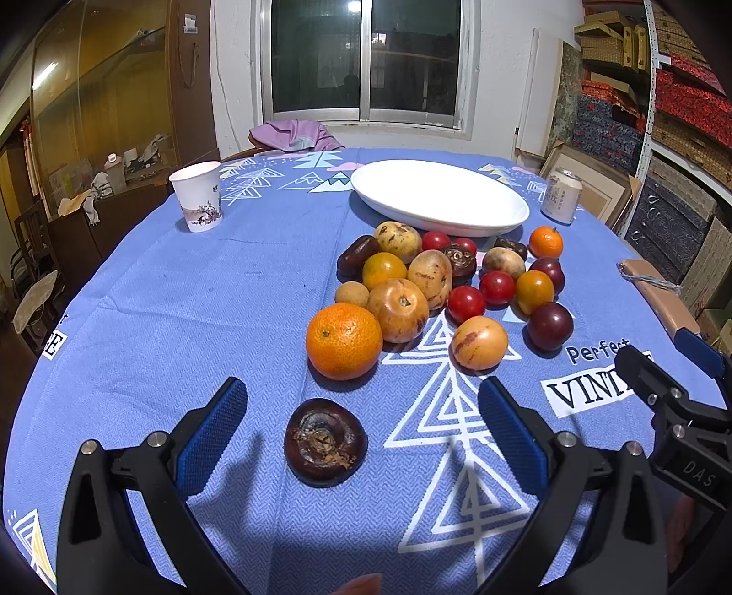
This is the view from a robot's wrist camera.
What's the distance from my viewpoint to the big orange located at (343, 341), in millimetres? 152
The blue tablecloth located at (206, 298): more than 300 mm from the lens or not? No.
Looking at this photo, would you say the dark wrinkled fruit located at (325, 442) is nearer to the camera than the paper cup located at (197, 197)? Yes.
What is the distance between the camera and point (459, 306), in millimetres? 202
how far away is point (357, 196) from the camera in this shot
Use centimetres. 39.9
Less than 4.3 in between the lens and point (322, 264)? No.
